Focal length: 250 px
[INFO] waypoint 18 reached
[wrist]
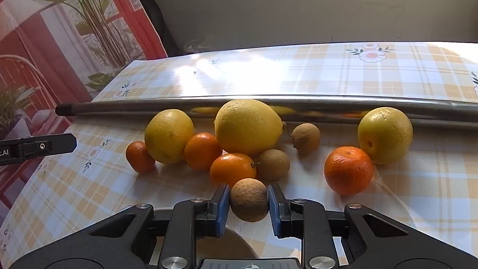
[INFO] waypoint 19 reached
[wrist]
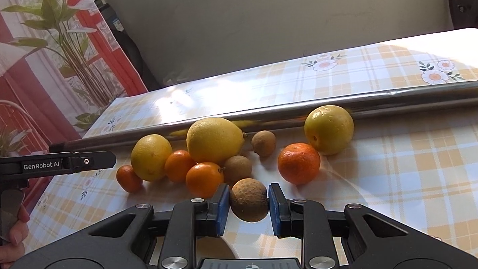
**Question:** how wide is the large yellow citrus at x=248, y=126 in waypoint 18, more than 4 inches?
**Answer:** nope

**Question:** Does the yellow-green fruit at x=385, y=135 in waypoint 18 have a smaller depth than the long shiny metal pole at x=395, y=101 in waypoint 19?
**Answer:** yep

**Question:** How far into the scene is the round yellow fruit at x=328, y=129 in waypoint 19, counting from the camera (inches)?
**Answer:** 8.5 inches

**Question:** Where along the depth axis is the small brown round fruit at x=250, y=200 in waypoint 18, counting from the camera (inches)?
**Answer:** 4.9 inches

